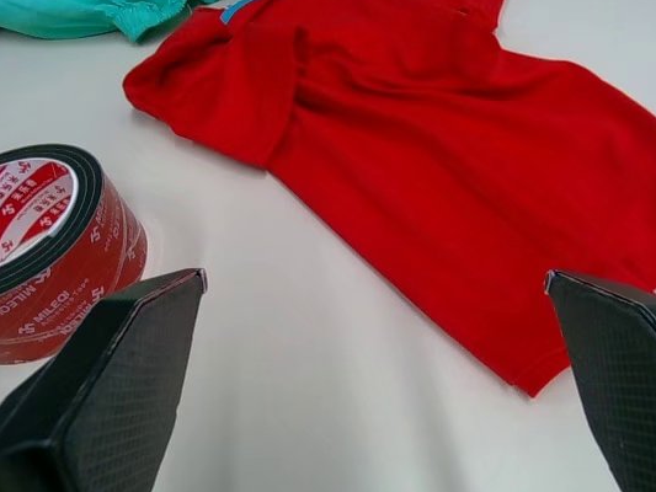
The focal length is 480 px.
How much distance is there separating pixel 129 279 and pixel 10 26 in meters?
0.337

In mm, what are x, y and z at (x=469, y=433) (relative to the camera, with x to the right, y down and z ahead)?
(53, 70, 177)

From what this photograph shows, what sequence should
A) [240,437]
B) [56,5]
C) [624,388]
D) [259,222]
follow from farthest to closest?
[56,5]
[259,222]
[240,437]
[624,388]

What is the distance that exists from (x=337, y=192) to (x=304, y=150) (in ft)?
0.141

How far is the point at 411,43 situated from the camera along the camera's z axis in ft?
1.145

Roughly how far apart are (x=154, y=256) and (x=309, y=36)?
0.666 feet

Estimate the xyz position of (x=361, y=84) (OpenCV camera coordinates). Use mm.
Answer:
(23, -110, 325)

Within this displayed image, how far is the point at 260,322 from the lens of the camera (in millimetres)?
226

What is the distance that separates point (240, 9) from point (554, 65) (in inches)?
10.14

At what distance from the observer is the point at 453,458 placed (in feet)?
0.566

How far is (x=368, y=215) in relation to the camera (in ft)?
0.829

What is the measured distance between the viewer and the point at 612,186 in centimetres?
24.0

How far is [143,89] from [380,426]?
27.6cm

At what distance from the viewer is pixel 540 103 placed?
11.45 inches

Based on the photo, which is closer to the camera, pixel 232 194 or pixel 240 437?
pixel 240 437

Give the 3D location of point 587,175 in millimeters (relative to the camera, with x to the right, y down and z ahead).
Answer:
(138, -38, 248)

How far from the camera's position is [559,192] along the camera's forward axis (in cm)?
24.4

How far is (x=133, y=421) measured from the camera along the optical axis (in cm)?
7.0

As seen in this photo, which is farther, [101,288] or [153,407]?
[101,288]

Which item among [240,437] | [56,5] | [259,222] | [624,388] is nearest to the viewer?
[624,388]

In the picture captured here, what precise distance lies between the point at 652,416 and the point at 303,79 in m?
0.305

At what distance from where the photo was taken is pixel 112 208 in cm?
22.6

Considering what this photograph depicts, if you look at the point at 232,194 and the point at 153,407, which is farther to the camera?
the point at 232,194
